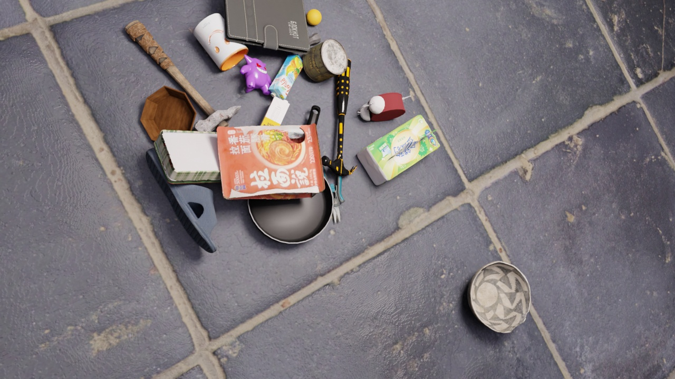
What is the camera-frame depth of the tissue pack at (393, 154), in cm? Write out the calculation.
Opposite edges: (367, 172), (434, 130)
Physical size across the line of sight ~ 20.0 cm
Apparent size = sqrt((434 - 367)**2 + (172 - 130)**2) = 79 px
Focal length ~ 480 px
Depth = focal length * physical size / apparent size = 480 * 20.0 / 79 = 121.5 cm
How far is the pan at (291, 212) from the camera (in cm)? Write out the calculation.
Opposite edges: (320, 109), (249, 214)
Physical size across the line of sight ~ 30.5 cm
Apparent size = sqrt((320 - 249)**2 + (214 - 109)**2) = 127 px
Depth = focal length * physical size / apparent size = 480 * 30.5 / 127 = 115.3 cm
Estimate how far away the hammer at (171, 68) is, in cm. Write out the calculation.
Opposite edges: (128, 23), (214, 110)
Physical size across the line of sight ~ 28.2 cm
Apparent size = sqrt((214 - 128)**2 + (110 - 23)**2) = 122 px
Depth = focal length * physical size / apparent size = 480 * 28.2 / 122 = 111.0 cm
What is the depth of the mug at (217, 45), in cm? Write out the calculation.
Opposite edges: (202, 19), (237, 63)
Physical size across the line of sight ~ 13.4 cm
Apparent size = sqrt((237 - 202)**2 + (63 - 19)**2) = 56 px
Depth = focal length * physical size / apparent size = 480 * 13.4 / 56 = 114.9 cm
